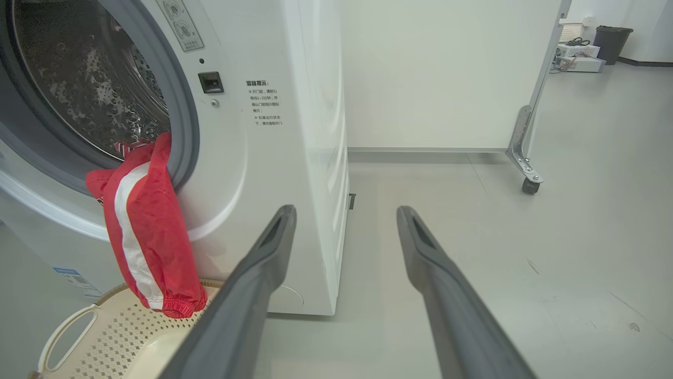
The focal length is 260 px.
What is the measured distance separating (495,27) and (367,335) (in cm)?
81.7

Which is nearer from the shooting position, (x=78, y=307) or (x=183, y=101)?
(x=183, y=101)

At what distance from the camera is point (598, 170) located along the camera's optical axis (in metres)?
0.842

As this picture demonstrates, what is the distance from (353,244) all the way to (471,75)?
1.974 ft

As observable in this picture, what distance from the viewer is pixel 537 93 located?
2.496 feet

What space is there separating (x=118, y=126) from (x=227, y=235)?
1.392 ft

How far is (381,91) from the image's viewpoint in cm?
80.9

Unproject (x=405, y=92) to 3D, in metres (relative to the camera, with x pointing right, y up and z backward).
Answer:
(0.222, 0.293, -0.801)

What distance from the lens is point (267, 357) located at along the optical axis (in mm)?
460

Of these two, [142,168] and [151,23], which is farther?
[142,168]

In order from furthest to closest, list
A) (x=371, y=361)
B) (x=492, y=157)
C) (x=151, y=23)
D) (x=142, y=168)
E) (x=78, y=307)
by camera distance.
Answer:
(x=492, y=157)
(x=78, y=307)
(x=371, y=361)
(x=142, y=168)
(x=151, y=23)

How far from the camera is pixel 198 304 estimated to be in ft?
1.351

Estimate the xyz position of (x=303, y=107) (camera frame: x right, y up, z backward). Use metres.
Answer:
(-0.031, 0.080, -0.262)

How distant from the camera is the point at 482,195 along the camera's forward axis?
2.591 feet

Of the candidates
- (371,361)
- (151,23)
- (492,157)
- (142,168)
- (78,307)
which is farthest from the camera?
(492,157)

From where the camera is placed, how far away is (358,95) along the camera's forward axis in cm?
82.3

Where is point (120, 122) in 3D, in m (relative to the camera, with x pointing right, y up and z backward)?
(-0.478, 0.143, -0.566)

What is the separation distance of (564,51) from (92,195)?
2.940 m

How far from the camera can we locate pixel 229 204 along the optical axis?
0.347 metres

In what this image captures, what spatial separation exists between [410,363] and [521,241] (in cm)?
42.4

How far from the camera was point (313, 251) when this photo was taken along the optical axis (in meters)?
0.379

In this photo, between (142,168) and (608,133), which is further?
(608,133)

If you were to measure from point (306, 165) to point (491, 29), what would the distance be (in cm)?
71.5
